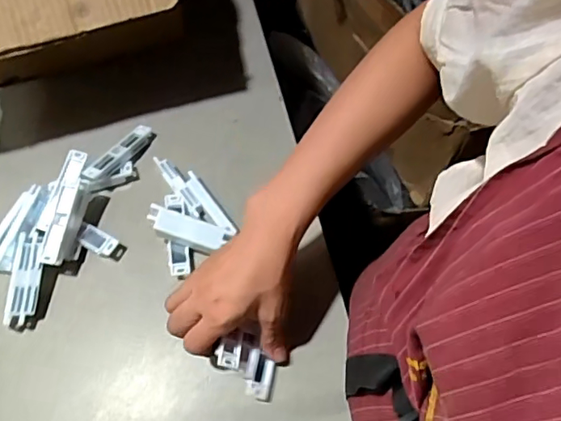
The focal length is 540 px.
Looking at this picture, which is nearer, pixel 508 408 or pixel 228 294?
pixel 508 408

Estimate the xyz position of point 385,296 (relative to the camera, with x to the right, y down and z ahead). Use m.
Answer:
(0.066, 0.055, 0.345)

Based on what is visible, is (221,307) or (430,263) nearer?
(430,263)

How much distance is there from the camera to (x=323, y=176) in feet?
1.53

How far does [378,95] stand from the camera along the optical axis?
455 mm

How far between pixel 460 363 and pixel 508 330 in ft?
0.09

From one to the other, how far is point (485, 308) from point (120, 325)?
0.42 meters

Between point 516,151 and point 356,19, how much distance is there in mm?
685

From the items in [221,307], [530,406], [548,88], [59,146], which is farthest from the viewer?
[59,146]

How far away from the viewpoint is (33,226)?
579mm

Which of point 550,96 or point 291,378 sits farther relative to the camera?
point 291,378

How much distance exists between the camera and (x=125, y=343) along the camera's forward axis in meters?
0.56

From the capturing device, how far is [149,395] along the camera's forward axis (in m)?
0.52

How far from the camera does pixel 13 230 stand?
1.860ft

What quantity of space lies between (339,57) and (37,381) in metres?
0.99

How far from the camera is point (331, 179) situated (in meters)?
0.47

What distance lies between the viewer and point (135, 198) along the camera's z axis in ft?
2.04

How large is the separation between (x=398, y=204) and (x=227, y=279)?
639 millimetres

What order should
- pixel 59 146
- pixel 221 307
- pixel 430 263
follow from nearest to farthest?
pixel 430 263 → pixel 221 307 → pixel 59 146

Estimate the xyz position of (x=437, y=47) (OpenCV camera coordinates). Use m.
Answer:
(0.117, -0.121, 0.405)

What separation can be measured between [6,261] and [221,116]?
287mm

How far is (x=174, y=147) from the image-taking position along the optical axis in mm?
665

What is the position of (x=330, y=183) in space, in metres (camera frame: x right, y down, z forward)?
(0.043, -0.023, 0.470)
